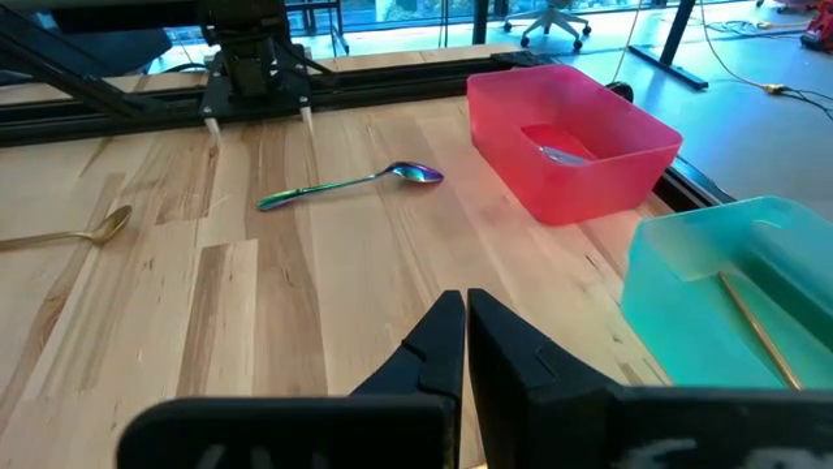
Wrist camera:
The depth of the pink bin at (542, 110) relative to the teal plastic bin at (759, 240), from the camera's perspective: farther.
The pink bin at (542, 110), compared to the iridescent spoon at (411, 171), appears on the right side in the image.
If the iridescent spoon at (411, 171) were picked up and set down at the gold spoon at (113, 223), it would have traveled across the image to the left.
